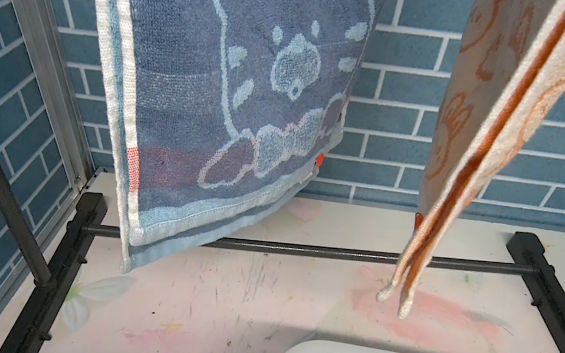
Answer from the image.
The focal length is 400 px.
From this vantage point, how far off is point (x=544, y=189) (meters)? 0.590 meters
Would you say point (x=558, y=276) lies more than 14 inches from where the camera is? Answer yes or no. yes
